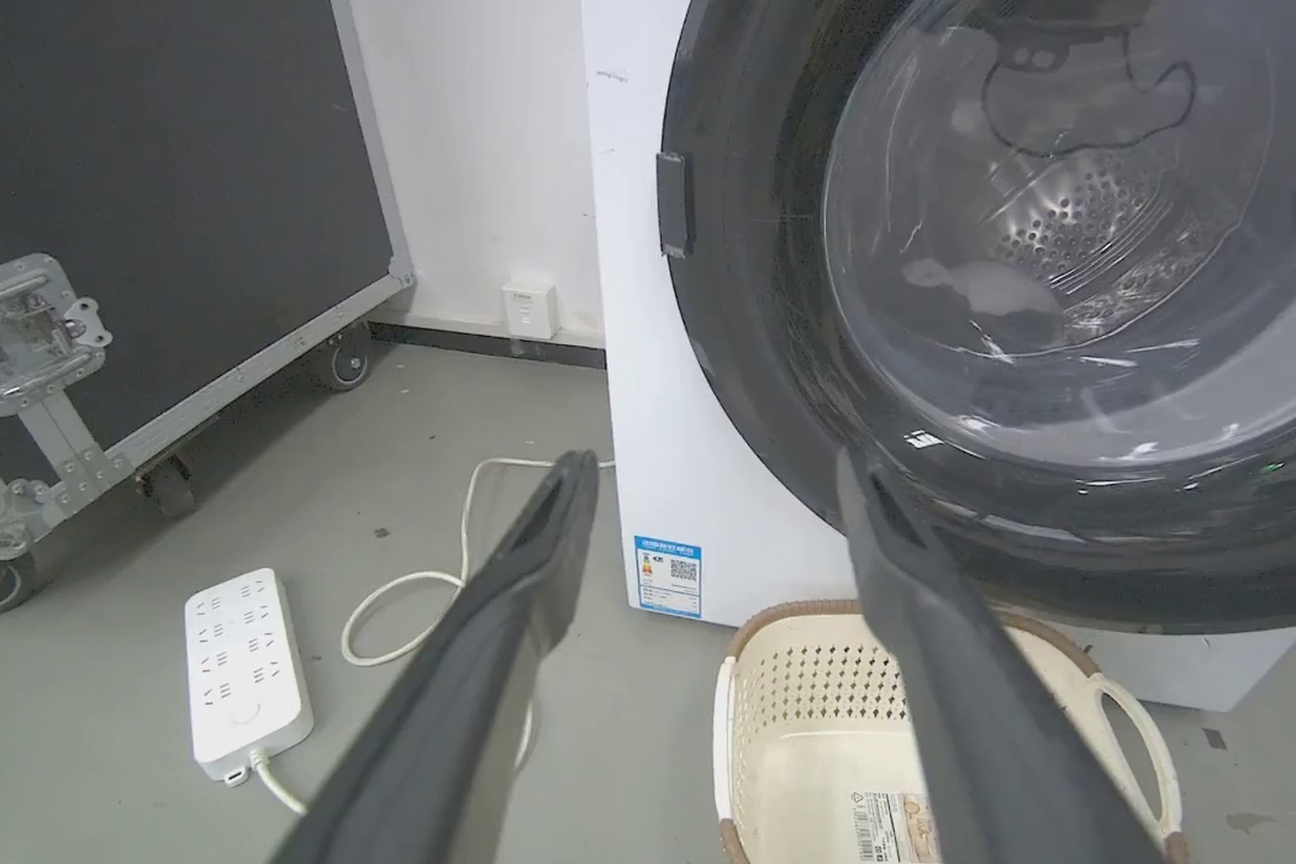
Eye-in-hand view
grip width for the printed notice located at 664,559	6.7 cm
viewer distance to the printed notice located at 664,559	60.9 cm
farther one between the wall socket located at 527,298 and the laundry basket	the wall socket
